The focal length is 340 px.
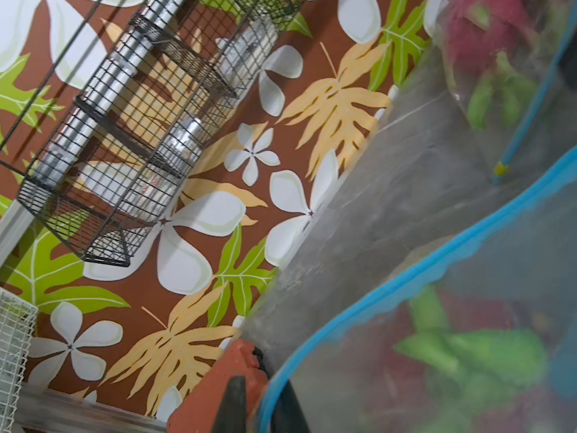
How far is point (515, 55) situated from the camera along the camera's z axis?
43.9 cm

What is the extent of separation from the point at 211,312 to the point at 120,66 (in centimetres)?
40.7

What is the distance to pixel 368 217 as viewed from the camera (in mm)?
545

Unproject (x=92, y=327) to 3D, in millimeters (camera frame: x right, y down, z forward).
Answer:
(-311, 164, 518)

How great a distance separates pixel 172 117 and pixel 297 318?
34.2 cm

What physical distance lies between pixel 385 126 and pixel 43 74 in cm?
52.3

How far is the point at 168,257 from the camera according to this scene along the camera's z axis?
54.7 cm

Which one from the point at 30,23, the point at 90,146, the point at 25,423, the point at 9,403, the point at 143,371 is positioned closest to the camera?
the point at 9,403

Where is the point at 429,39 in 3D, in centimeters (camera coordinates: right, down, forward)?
(26.8, -32.3, 68.2)

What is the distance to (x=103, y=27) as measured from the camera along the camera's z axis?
403mm

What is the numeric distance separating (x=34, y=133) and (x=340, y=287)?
0.457 m

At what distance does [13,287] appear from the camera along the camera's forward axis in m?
0.443

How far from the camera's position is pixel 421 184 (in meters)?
0.512

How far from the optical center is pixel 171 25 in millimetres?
442

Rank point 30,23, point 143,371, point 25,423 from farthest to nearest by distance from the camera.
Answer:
point 143,371, point 25,423, point 30,23

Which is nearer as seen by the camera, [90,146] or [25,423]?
[90,146]

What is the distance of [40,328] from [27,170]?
0.236 m

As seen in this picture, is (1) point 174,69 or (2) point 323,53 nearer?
(1) point 174,69

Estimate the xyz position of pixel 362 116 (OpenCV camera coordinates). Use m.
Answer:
(0.136, -0.178, 0.656)

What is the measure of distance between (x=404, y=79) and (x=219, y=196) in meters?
0.417

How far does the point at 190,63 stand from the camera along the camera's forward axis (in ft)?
1.538

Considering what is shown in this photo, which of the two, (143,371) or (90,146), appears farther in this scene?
(143,371)

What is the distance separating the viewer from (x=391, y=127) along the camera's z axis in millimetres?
610
